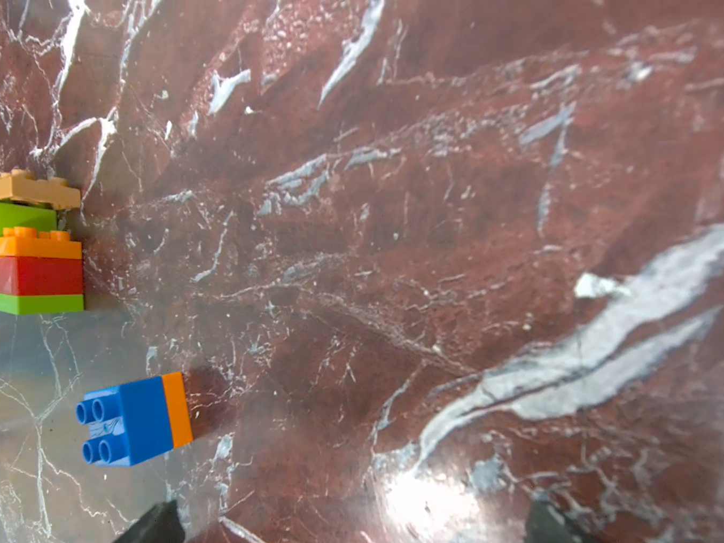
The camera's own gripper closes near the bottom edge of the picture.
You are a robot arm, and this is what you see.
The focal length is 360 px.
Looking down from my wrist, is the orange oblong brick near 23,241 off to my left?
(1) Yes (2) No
(1) Yes

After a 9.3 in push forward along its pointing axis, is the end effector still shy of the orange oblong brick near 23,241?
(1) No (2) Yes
(1) No

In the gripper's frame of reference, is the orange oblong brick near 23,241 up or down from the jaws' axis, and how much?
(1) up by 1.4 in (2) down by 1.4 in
(1) up by 1.4 in

